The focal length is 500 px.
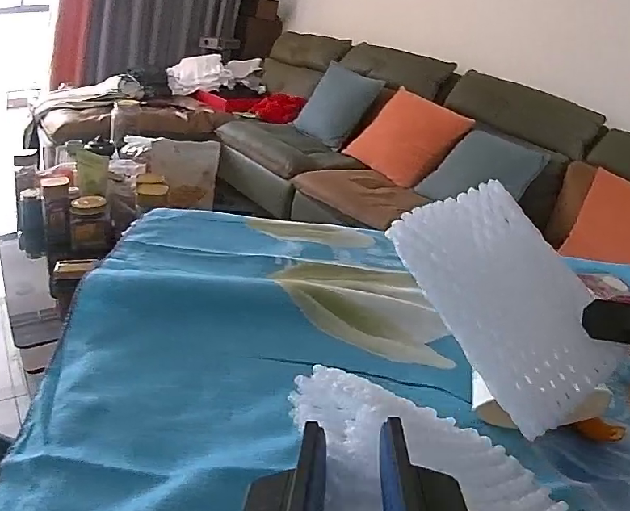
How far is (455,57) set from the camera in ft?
7.915

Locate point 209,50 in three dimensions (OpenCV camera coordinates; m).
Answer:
(-0.830, -1.605, 3.599)

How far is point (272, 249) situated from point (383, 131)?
1907mm

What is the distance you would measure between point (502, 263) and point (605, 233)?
58.62 inches

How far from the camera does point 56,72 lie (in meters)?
3.115

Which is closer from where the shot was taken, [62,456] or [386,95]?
[62,456]

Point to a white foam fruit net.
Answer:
(425, 459)

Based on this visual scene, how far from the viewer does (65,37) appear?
3042 mm

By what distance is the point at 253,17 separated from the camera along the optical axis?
11.596 feet

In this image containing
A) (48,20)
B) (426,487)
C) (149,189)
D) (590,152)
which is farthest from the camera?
(48,20)

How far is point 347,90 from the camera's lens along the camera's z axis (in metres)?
2.430

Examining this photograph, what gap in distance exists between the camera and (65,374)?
0.818ft

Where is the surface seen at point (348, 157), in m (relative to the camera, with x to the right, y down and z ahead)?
(0.145, -0.436, 2.187)

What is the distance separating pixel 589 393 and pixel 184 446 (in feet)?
0.749

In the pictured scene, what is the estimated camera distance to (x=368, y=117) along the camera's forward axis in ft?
7.825

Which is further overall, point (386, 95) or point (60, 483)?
point (386, 95)

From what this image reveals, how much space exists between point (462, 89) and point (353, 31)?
1.133 metres

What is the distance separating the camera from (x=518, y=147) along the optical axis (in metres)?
1.807
